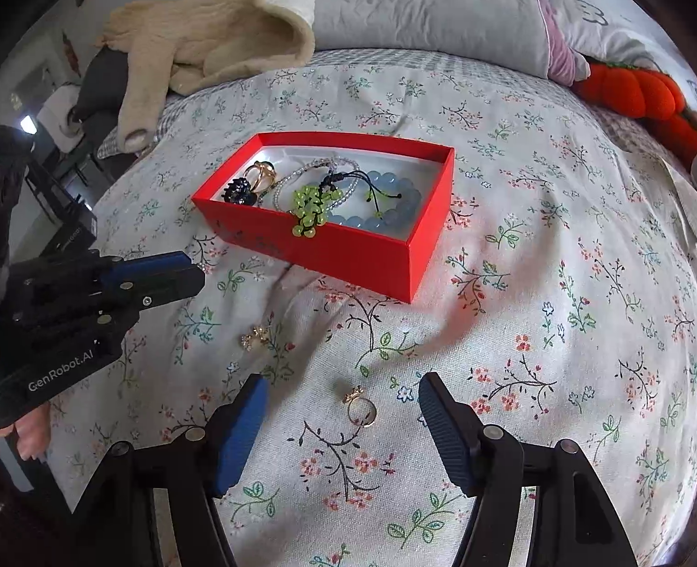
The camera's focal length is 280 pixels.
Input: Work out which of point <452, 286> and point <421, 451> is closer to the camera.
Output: Point <421, 451> is the nearer one.
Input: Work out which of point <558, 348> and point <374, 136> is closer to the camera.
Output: Point <558, 348> is the nearer one.
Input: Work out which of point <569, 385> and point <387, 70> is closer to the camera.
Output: Point <569, 385> is the nearer one.
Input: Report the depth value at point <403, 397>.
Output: Estimated at 13.8 centimetres.
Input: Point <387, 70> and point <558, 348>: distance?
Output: ~42.9 centimetres
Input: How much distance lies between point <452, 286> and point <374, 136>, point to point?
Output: Straight line: 11.8 centimetres.
